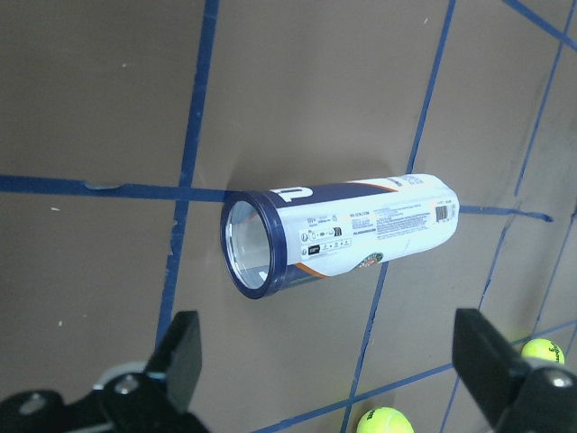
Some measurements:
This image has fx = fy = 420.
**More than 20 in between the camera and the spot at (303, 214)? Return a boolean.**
false

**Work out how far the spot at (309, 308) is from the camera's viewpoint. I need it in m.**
0.410 m

